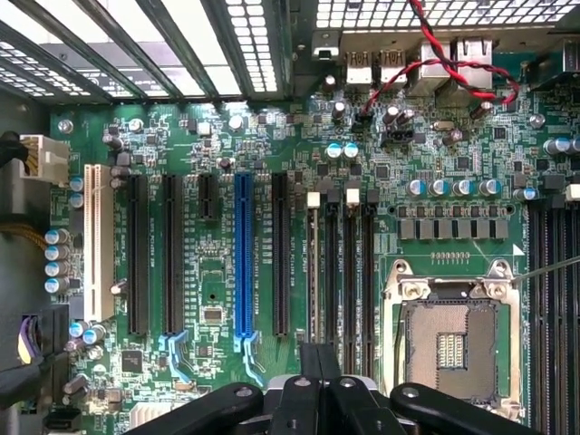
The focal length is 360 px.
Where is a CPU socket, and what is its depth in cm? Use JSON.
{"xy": [449, 349], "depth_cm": 20.1}
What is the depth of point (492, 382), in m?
0.200
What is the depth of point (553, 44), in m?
0.181
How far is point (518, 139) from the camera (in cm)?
20.3
